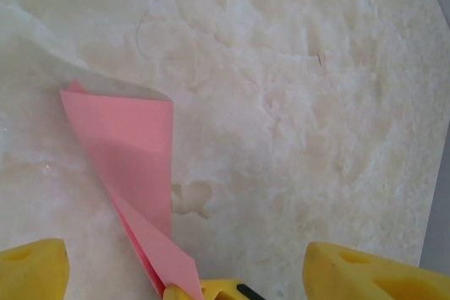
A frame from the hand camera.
Counting only the direction the gripper points, the paper at pixel (x=124, y=133) is ahead of the jaw tips by 0.109 metres.
To grasp the paper at pixel (x=124, y=133), the jaws have to slide left.
